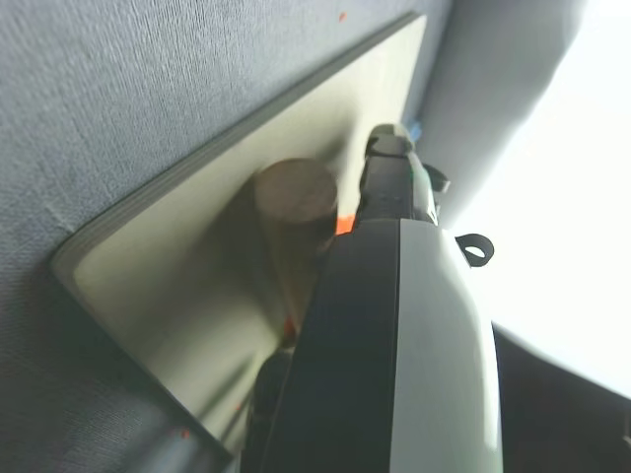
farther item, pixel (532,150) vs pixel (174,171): pixel (532,150)
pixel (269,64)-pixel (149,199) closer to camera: pixel (149,199)
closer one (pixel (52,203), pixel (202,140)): pixel (52,203)
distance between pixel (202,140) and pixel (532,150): 32.0 centimeters
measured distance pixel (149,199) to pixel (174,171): 1.1 centimeters
